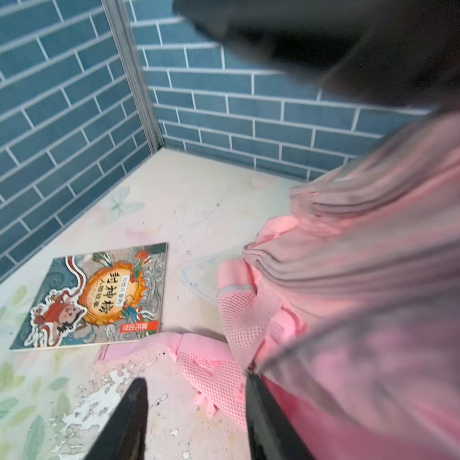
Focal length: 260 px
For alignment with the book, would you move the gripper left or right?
Left
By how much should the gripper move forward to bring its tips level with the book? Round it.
Approximately 28 cm
